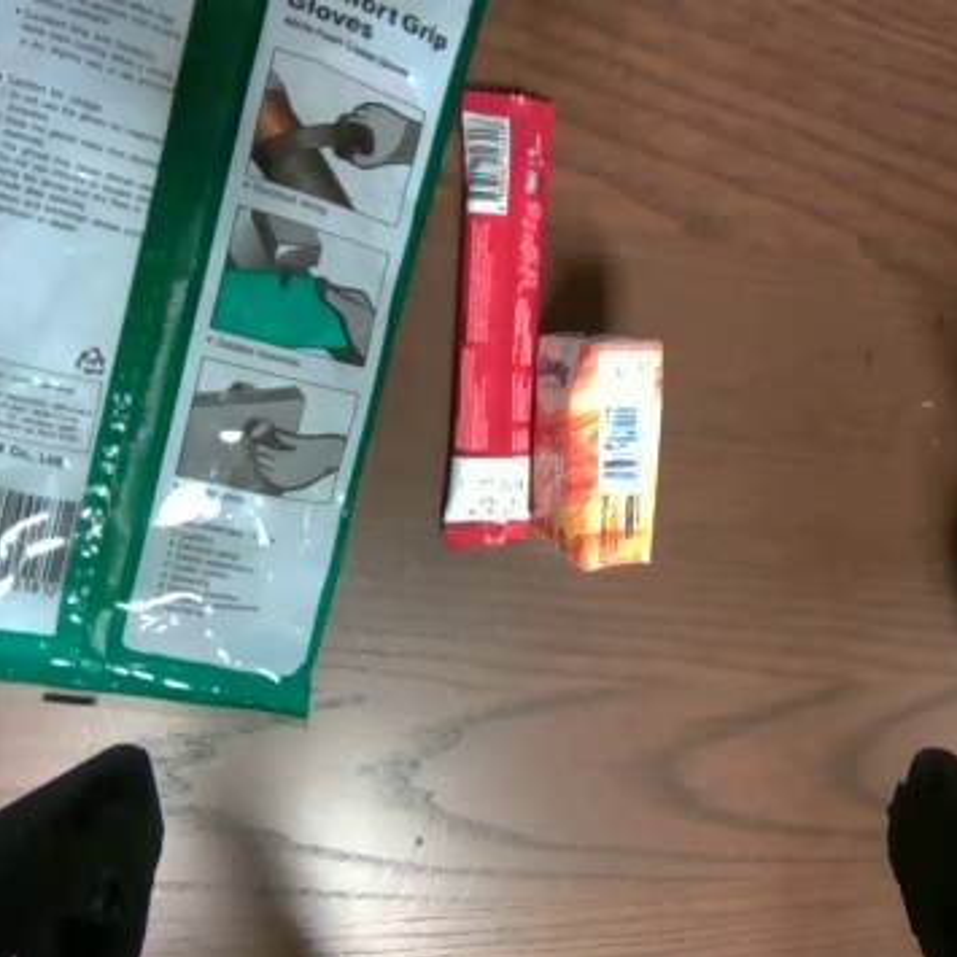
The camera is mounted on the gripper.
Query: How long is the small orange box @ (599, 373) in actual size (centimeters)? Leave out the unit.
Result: 7
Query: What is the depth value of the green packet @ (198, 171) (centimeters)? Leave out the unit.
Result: 26
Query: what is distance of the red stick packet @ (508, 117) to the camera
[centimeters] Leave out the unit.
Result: 29
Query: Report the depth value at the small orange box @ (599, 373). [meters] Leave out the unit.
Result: 0.27
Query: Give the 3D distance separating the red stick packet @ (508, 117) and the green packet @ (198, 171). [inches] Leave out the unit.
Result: 4
